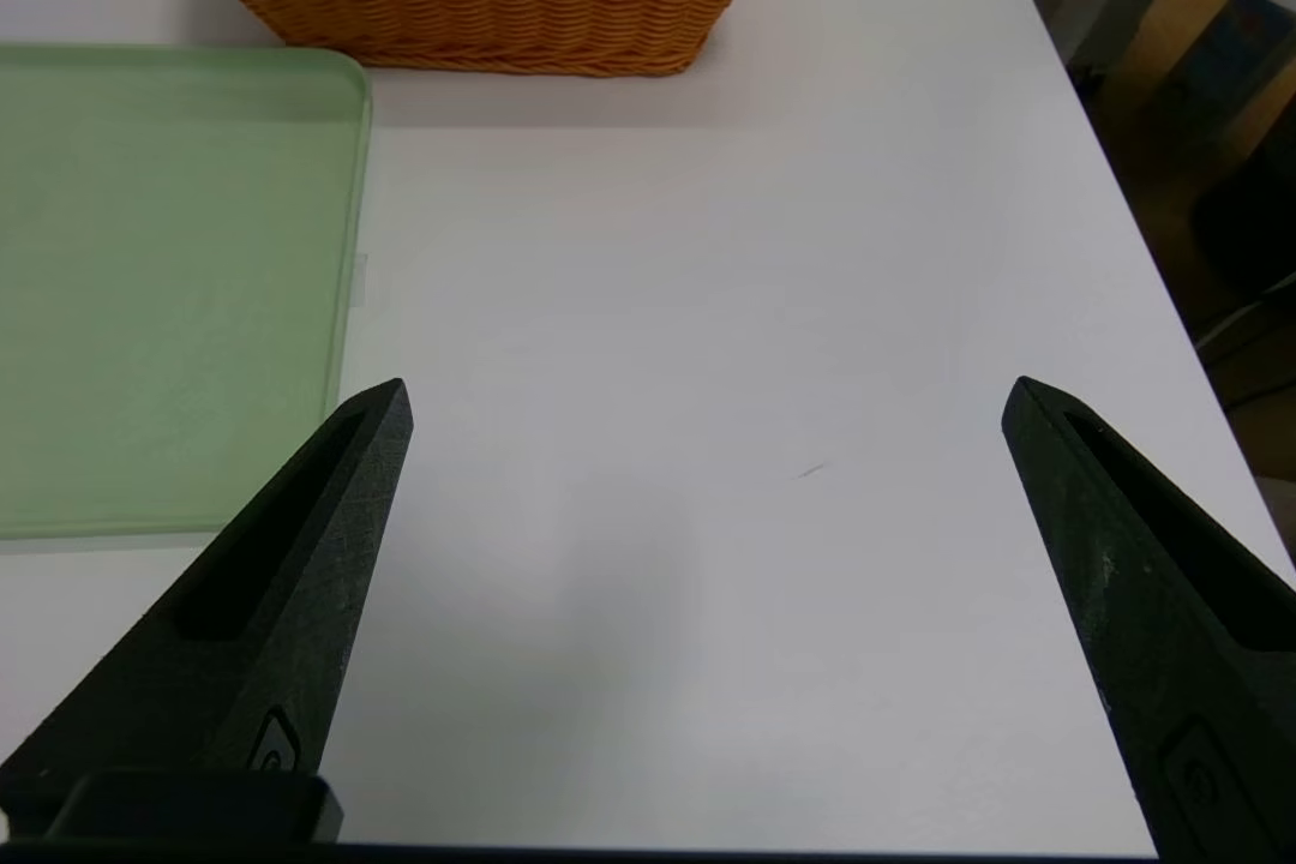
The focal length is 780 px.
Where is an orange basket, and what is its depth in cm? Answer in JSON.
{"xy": [527, 37], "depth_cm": 40.0}
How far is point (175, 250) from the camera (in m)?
0.35
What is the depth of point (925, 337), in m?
0.36
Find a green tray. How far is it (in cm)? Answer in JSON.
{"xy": [111, 187], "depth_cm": 36.6}
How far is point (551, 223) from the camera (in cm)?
37.8
